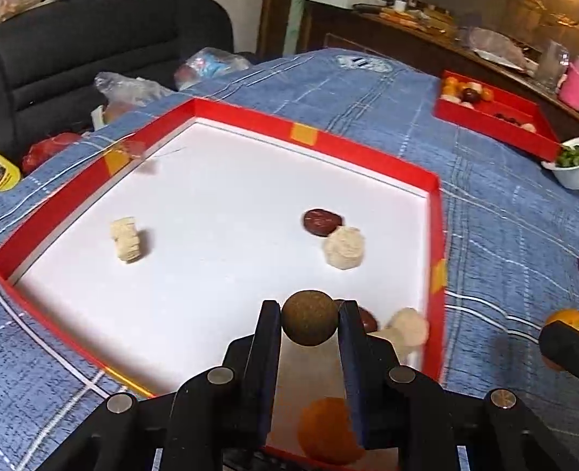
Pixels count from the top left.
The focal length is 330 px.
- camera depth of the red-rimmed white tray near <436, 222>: 25.0 cm.
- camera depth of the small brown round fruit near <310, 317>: 11.3 cm.
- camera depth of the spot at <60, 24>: 69.5 cm.
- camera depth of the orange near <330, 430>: 12.3 cm.
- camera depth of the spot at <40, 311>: 15.7 cm.
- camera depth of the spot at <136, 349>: 15.8 cm.
